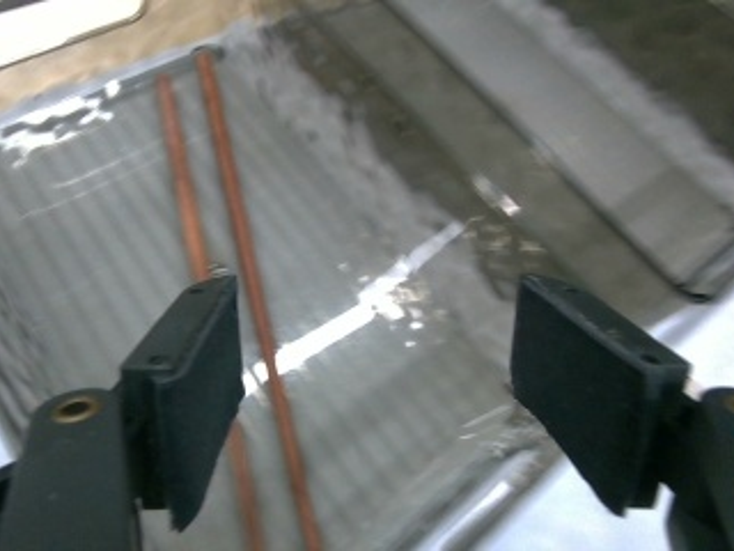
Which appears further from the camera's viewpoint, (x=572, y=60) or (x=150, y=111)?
(x=572, y=60)

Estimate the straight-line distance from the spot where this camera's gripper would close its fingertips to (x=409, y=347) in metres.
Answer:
0.109

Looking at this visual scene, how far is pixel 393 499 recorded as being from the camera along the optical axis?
0.189 meters

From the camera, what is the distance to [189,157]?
0.799ft

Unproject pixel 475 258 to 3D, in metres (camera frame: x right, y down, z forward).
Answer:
(0.041, -0.006, 0.190)

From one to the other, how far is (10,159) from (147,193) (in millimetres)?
68

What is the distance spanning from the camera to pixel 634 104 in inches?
11.99

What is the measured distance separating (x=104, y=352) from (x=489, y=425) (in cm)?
16.1

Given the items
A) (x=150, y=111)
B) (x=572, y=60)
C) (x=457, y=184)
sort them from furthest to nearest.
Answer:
(x=572, y=60)
(x=150, y=111)
(x=457, y=184)

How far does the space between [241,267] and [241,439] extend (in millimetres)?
74

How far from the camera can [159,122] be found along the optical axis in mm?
251

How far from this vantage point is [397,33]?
208 mm

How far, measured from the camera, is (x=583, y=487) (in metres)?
0.206

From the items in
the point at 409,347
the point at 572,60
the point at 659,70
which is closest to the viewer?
the point at 409,347

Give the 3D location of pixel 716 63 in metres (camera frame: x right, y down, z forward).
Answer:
(0.176, -0.107, 0.260)

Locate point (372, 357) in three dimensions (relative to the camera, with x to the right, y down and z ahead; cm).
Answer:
(0.2, 3.5, 21.4)

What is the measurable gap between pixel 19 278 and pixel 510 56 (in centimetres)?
29.9

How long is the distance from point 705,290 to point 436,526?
12.4 centimetres

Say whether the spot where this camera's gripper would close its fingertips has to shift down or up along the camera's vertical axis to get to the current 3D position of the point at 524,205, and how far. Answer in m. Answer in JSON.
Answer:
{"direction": "up", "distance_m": 0.035}

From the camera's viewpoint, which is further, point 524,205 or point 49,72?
point 49,72

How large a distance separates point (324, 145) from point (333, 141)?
0.011m

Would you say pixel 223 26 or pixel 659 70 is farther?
pixel 659 70

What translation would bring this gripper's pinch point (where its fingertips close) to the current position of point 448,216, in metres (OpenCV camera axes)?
(0.028, -0.030, 0.078)

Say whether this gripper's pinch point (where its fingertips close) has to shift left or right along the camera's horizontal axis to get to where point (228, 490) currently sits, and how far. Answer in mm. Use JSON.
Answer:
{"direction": "left", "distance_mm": 54}

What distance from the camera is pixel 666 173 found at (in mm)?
294

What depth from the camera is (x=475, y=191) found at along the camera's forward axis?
0.172m

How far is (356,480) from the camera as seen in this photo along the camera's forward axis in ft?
0.623
